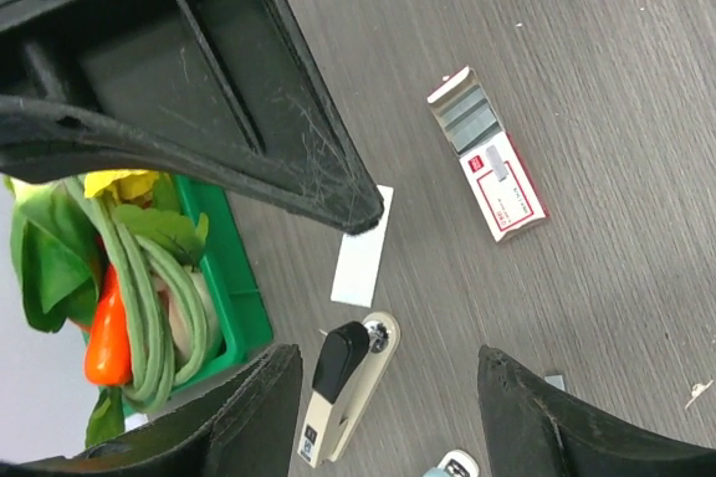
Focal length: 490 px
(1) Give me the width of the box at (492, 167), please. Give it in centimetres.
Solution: 3.8 cm
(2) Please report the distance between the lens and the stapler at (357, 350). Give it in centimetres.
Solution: 37.1 cm
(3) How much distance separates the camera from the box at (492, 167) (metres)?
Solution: 0.343 m
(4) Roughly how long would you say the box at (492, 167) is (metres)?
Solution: 0.123 m
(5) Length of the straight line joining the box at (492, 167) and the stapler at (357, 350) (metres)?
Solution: 0.167 m
